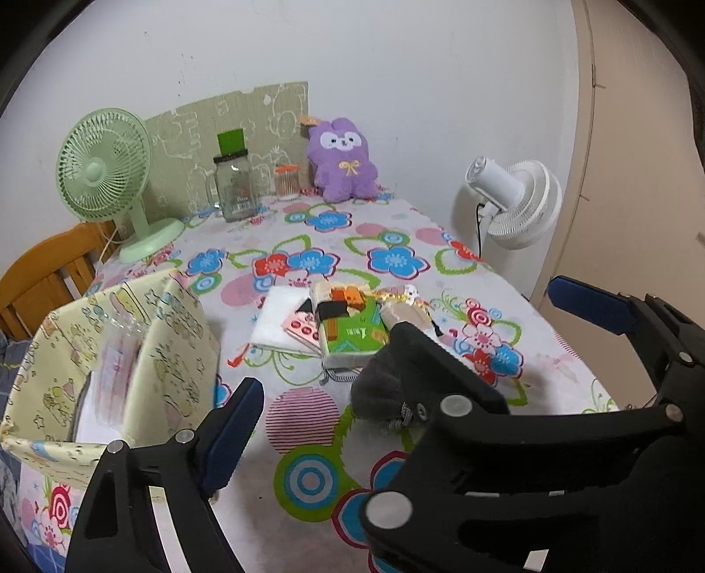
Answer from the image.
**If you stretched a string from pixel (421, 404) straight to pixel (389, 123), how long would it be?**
Roughly 28.0 inches

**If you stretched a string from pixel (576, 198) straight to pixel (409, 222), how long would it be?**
Roughly 36.9 inches

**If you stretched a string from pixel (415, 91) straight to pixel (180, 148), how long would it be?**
Roughly 23.5 inches

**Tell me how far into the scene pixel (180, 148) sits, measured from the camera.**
Roughly 17.8 inches

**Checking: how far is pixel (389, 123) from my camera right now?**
Roughly 22.6 inches

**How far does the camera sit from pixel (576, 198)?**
Roughly 30.3 inches

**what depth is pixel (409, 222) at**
Roughly 17.5 inches

